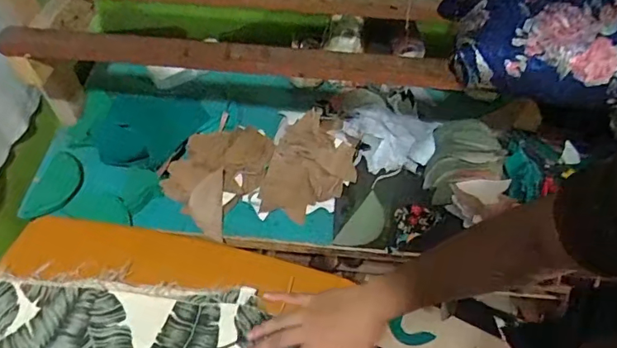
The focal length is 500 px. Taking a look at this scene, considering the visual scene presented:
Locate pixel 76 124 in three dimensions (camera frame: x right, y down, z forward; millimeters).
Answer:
(-412, -88, 880)

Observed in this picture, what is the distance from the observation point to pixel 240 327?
57.7 cm

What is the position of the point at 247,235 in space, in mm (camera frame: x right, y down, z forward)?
(-97, 98, 789)

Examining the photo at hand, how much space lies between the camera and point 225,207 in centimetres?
79.1

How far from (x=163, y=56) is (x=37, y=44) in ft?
0.58

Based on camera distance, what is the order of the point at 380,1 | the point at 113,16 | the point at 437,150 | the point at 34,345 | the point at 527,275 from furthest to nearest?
the point at 113,16
the point at 437,150
the point at 380,1
the point at 34,345
the point at 527,275

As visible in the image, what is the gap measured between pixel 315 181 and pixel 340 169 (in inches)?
1.84

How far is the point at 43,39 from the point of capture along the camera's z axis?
2.223 feet

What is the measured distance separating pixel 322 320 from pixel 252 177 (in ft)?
1.13

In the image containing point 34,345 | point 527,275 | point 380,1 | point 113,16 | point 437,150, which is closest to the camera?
point 527,275

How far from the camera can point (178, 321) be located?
590 mm

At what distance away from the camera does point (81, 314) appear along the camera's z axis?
0.59 m

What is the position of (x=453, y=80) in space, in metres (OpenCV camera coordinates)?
(0.189, -0.121, 0.641)

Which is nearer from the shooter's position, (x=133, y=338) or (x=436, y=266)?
(x=436, y=266)

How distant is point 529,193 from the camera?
78.2cm

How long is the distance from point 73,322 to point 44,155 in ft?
1.49

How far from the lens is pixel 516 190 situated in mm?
787

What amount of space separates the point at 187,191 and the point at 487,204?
478 mm

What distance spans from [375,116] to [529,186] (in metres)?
0.28

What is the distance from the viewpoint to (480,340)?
1.23 m

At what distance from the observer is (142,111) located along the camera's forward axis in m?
0.87

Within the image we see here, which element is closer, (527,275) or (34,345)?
(527,275)

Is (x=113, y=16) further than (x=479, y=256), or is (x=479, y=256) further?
(x=113, y=16)
